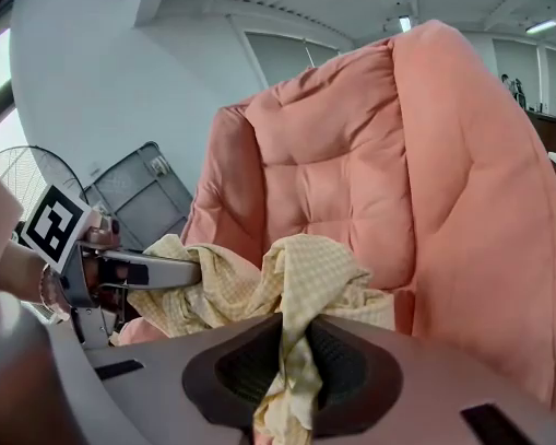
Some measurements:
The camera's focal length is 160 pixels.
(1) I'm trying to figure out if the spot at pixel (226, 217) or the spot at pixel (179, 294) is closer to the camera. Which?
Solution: The spot at pixel (179, 294)
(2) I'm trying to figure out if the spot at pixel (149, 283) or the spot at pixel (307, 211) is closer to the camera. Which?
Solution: The spot at pixel (149, 283)
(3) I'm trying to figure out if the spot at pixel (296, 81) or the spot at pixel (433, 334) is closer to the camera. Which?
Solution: The spot at pixel (433, 334)
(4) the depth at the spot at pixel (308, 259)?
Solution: 10.7cm
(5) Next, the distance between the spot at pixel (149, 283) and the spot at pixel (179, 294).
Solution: 3.4cm
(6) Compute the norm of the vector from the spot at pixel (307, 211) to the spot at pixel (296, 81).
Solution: 29.5cm
